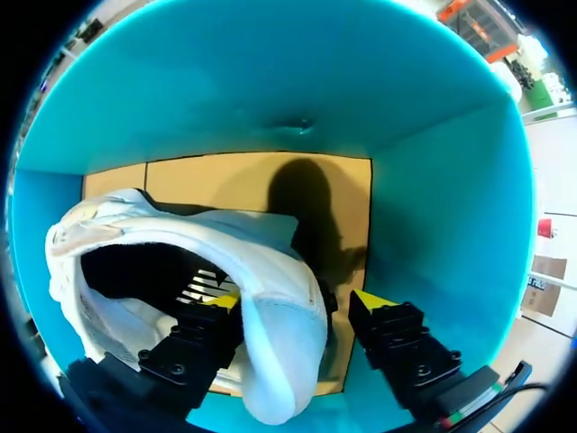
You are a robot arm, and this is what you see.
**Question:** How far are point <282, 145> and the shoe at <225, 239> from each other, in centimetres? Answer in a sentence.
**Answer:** Going straight from point <282, 145> to the shoe at <225, 239> covers 9.0 centimeters.

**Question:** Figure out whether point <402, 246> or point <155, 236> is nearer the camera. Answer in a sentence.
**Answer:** Of point <155, 236> and point <402, 246>, the camera is closer to point <155, 236>.

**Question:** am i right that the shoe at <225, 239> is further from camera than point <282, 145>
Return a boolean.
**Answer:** false

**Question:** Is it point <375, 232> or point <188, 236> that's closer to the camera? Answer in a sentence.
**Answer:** Looking at point <375, 232> and point <188, 236>, the camera sits closer to point <188, 236>.

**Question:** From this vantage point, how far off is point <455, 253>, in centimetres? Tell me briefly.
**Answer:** The camera's distance to point <455, 253> comes out to 6.6 centimeters.

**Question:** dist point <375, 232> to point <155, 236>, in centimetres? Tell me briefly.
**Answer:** Straight-line distance, point <375, 232> to point <155, 236>: 15.0 centimeters.

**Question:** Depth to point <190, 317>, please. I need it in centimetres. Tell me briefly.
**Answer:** Along the camera's viewing axis, point <190, 317> is 6.5 centimeters out.

